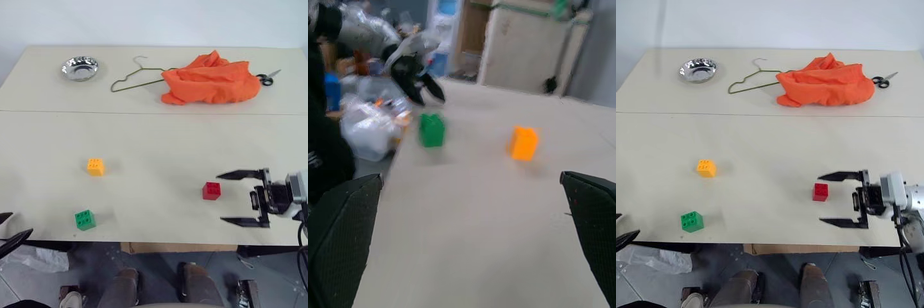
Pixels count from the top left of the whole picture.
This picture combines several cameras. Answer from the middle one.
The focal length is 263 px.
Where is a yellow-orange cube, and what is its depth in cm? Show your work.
Position in the image: (523, 142)
Opposite edges: (517, 160), (529, 127)
Span in the image = √((529 - 517)² + (160 - 127)²) = 35 px
Real span ≈ 5.0 cm
Depth = focal length · real span / span in the image = 263 · 5.0 / 35 = 37.6 cm
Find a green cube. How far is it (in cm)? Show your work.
Position in the image: (430, 130)
Opposite edges: (432, 113), (432, 147)
Span in the image = 147 - 113 = 34 px
Real span ≈ 4.9 cm
Depth = focal length · real span / span in the image = 263 · 4.9 / 34 = 37.9 cm
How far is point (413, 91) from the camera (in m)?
0.473
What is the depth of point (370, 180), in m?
0.092
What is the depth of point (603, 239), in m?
0.075
